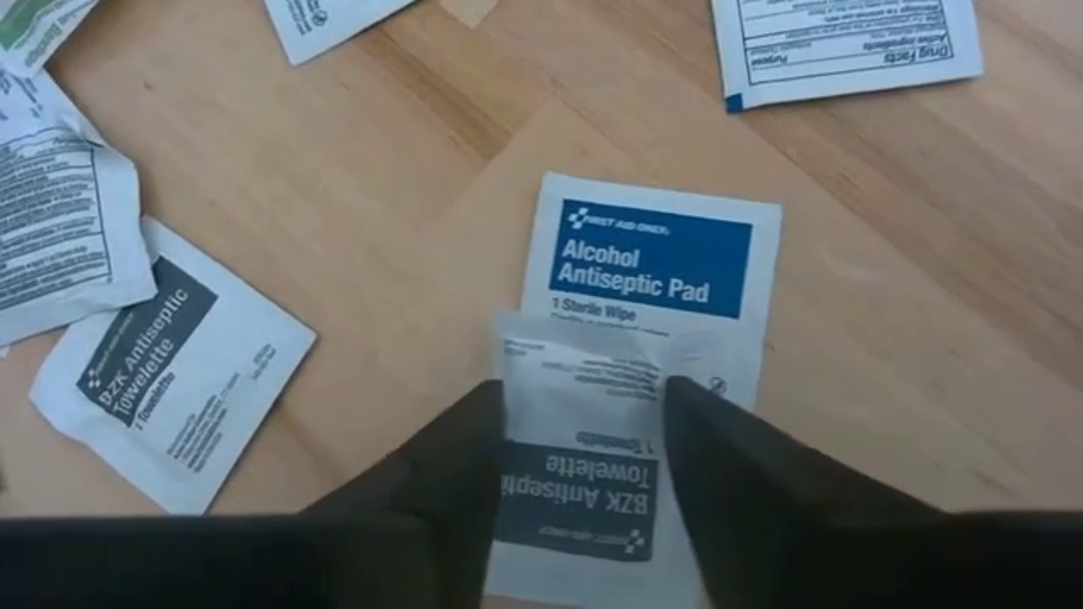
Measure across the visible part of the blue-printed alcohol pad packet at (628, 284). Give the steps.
Actual size ≈ 5.0 cm
Opposite edges: (526, 269), (769, 307)
Apparent size = √((769 − 526)² + (307 − 269)²) = 246 px
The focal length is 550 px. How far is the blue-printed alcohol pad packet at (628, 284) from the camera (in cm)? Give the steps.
Distance from the camera = focal length × actual size ÷ apparent size = 550 × 5.0 ÷ 246 = 11.2 cm
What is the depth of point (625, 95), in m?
0.120
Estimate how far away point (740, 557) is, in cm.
7.5
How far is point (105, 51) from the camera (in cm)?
14.1
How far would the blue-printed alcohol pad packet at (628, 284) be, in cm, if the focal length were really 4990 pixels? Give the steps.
Distance from the camera = focal length × actual size ÷ apparent size = 4990 × 5.0 ÷ 246 = 101.4 cm
